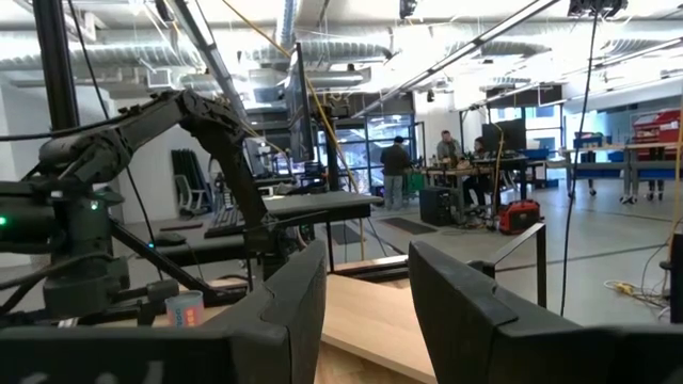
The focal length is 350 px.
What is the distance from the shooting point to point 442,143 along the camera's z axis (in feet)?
18.970

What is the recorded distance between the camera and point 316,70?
581.3 cm

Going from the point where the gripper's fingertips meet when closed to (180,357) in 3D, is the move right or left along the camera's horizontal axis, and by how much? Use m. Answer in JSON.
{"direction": "left", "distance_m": 0.027}

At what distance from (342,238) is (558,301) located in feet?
8.228

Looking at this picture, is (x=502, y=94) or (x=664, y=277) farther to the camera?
(x=502, y=94)

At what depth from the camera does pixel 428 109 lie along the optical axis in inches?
235.41

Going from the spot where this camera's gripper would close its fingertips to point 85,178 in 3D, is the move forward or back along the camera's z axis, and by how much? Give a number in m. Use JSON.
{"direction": "forward", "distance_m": 0.264}

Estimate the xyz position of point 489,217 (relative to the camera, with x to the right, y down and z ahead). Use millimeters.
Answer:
(2078, 309, 4782)

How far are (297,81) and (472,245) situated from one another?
136.50 inches

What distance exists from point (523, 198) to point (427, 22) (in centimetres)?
274.9

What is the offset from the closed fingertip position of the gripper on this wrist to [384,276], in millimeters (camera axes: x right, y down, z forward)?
(98, 175, 710)

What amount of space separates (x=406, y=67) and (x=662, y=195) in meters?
4.460

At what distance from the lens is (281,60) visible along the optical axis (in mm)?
5005

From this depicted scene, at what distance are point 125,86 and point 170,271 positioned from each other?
18.362 feet

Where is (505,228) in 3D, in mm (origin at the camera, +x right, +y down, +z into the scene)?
(2159, 442, 4488)

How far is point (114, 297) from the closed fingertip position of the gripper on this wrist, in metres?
0.394

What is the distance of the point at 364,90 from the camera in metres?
5.886

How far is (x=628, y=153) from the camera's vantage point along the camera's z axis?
17.794 ft

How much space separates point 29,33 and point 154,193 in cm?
255.2

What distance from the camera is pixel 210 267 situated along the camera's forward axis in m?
1.081

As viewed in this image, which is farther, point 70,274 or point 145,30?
point 145,30

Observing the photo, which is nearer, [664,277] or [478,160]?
[664,277]

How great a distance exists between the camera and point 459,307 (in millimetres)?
73

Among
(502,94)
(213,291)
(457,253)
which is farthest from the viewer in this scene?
(502,94)

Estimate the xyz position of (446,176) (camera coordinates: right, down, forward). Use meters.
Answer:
(1.634, -0.274, 5.263)

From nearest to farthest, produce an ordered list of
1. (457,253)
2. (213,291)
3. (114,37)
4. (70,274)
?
(70,274) → (213,291) → (457,253) → (114,37)

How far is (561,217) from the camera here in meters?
4.716
